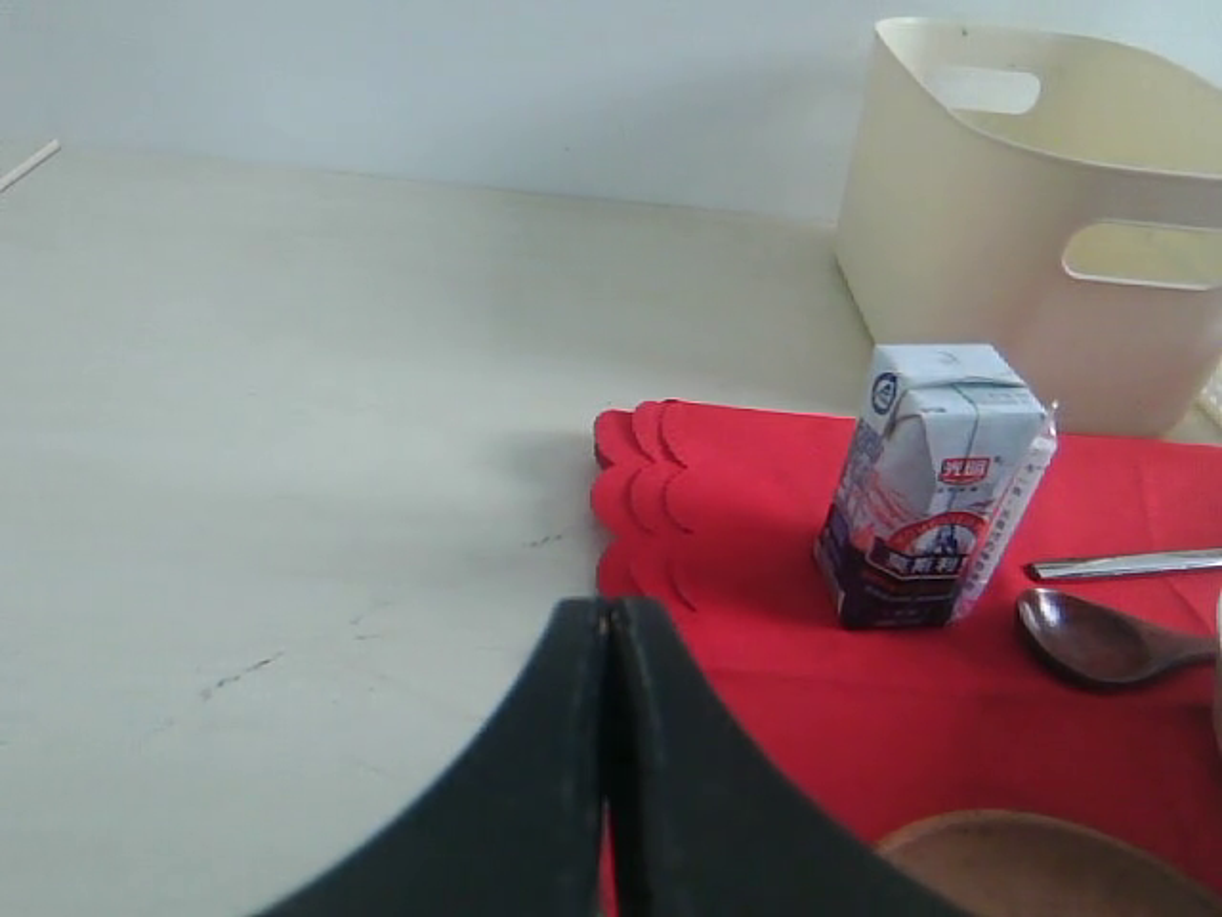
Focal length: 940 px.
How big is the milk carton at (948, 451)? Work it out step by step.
Actual span ≈ 10.5 cm
Endpoints: (895, 625), (980, 347)
Span in pixels = √((980 - 895)² + (625 - 347)²) = 291 px
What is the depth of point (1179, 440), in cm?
48.1
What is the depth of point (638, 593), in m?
0.357
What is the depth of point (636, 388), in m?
0.486
